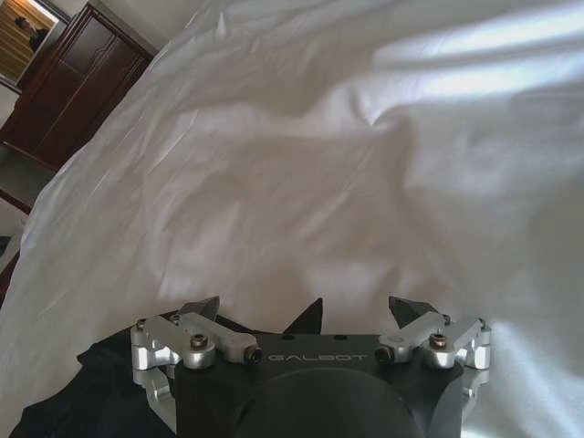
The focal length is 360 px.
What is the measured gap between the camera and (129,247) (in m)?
0.528

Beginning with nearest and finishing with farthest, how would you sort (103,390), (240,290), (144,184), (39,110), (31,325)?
(240,290) < (103,390) < (144,184) < (31,325) < (39,110)

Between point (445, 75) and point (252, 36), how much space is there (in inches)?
17.68

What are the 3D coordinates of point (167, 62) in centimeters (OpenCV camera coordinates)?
(-34.6, -45.8, 101.8)

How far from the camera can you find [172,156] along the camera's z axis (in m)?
0.553

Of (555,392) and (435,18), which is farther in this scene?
(435,18)

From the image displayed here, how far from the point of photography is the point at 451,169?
23.7cm

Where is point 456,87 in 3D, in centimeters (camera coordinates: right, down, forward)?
(12.2, -9.7, 25.6)

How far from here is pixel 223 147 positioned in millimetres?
474

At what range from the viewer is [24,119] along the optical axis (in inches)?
95.89

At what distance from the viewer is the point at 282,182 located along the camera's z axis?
35.9 centimetres

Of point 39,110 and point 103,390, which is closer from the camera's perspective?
point 103,390

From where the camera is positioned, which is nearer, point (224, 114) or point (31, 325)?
point (224, 114)

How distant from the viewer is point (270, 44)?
1.759 feet

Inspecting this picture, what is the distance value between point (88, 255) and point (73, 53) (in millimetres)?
2295

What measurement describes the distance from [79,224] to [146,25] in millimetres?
2582

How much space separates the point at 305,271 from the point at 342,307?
0.162ft

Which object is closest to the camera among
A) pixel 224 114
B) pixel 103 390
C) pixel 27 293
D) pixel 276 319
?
pixel 276 319

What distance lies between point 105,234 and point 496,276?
24.23 inches

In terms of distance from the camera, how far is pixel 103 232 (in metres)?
0.642

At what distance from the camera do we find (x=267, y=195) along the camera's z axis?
362 millimetres

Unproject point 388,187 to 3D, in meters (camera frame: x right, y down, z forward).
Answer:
(0.075, -0.026, 0.269)

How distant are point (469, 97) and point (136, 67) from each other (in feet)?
8.888
